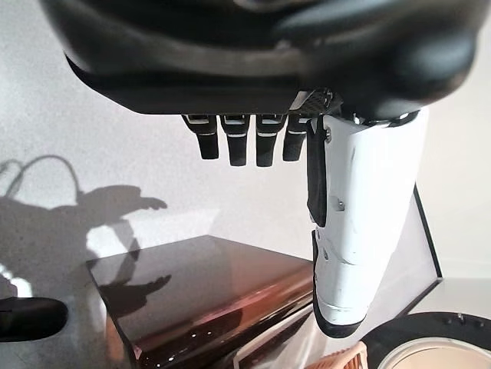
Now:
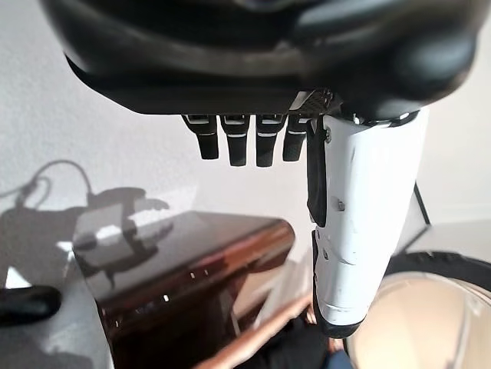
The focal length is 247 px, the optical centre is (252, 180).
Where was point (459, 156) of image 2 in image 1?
[476, 211]
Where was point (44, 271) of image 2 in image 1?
[53, 283]
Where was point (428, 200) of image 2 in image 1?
[441, 252]
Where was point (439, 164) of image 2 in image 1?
[454, 217]
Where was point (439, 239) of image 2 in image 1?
[451, 295]
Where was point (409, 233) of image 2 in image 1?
[419, 285]
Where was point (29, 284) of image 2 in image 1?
[34, 295]
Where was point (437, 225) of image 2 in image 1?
[449, 280]
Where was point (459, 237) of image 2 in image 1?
[473, 296]
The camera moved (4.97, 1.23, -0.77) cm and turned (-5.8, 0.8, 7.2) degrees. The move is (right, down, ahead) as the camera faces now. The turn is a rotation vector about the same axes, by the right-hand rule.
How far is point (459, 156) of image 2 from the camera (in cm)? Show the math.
Match in image 1: (476, 211)
Lens distortion: small
Without the rotation = (476, 211) rotated by (5.8, -0.8, -7.2) degrees = (470, 158)
Shift in x = 470 - 459 = 11 px
Pixels from centre = 470 - 252 = 218 px
Depth = (focal length · move right - pixels from centre · move ahead) / shift = (247 · 4.97 - 218 · (-0.77)) / 11 = (1227.59 - (-167.86)) / 11 = 1395.45 / 11 = 126.9 cm
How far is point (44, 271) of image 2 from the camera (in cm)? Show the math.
Match in image 1: (53, 283)
Lens distortion: small
Without the rotation = (53, 283) rotated by (5.8, -0.8, -7.2) degrees = (68, 279)
Shift in x = 68 - 44 = 24 px
Pixels from centre = 68 - 252 = -184 px
Depth = (focal length · move right - pixels from centre · move ahead) / shift = (247 · 4.97 - (-184) · (-0.77)) / 24 = (1227.59 - 141.68) / 24 = 1085.91 / 24 = 45.2 cm
